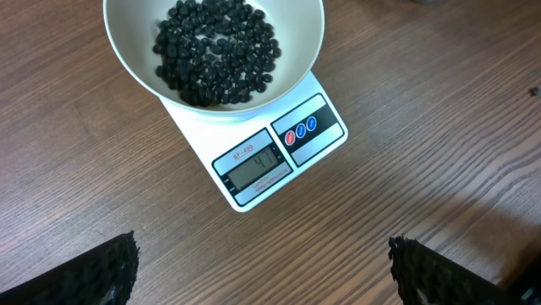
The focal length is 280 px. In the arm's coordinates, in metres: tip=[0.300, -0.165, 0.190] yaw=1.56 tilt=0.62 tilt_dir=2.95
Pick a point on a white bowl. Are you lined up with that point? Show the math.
White bowl: pixel (127, 51)
Where the gripper would land if it went straight down: (246, 213)
Offset right in the image ≈ -0.098 m
Offset up in the image ≈ 0.126 m
Image right, in the arm's axes = (cos(yaw), sin(yaw)) = (cos(1.56), sin(1.56)) = (0.011, 1.000)
Image up, in the arm's axes = (-sin(yaw), cos(yaw)) = (-1.000, 0.011)
Move = offset right × image right + offset up × image up = -0.098 × (0.011, 1.000) + 0.126 × (-1.000, 0.011) = (-0.127, -0.097) m
Goal = tip + move = (0.300, -0.165) + (-0.127, -0.097) = (0.173, -0.262) m
Length of the move = √((-0.127)² + (-0.097)²) = 0.160 m
Lined up (within 0.02 m)? 0.160 ≥ 0.02, so no
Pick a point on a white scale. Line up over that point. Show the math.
White scale: pixel (329, 135)
Where the gripper would land if it went straight down: (246, 213)
Offset right in the image ≈ 0.088 m
Offset up in the image ≈ 0.084 m
Image right, in the arm's axes = (cos(yaw), sin(yaw)) = (cos(1.56), sin(1.56)) = (0.011, 1.000)
Image up, in the arm's axes = (-sin(yaw), cos(yaw)) = (-1.000, 0.011)
Move = offset right × image right + offset up × image up = 0.088 × (0.011, 1.000) + 0.084 × (-1.000, 0.011) = (-0.083, 0.089) m
Goal = tip + move = (0.300, -0.165) + (-0.083, 0.089) = (0.217, -0.076) m
Length of the move = √((-0.083)² + 0.089²) = 0.122 m
Lined up before the move (within 0.02 m)? 0.122 ≥ 0.02, so no
